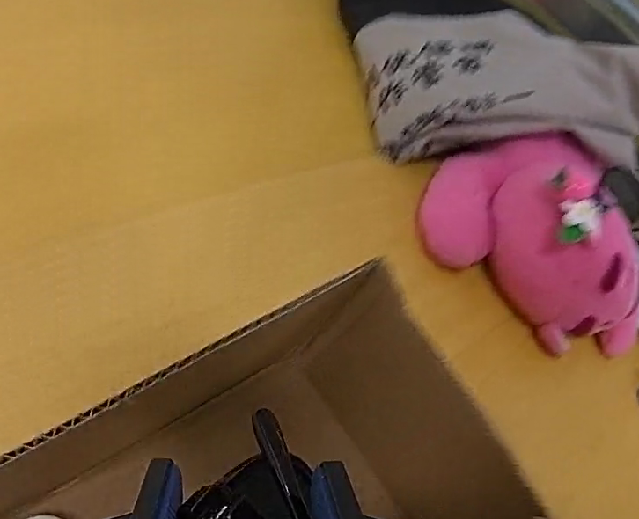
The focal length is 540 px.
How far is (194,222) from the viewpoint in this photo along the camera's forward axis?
0.32m

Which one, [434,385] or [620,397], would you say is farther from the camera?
[620,397]

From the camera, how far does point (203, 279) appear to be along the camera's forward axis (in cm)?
29.7

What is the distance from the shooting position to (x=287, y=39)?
0.53 m

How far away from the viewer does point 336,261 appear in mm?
354

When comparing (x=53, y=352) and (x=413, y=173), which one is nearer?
(x=53, y=352)

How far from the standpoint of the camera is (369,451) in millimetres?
263

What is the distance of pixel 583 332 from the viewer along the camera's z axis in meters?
0.38

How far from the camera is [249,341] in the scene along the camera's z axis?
194 mm

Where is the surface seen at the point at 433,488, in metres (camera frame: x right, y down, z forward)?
(0.058, 0.108, 0.240)

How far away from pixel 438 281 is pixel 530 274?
0.226ft

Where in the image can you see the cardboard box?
(162,421)

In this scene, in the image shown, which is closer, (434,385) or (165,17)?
(434,385)

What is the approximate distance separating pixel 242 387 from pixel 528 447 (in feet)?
0.69

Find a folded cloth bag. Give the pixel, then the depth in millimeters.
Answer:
(479, 81), 430 millimeters

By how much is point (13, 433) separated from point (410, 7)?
1.819ft

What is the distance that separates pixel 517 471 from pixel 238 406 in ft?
0.43

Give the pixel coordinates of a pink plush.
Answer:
[544,247]

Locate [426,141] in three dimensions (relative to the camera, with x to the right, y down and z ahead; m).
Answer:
(0.093, -0.103, 0.454)

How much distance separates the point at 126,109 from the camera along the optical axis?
1.175ft
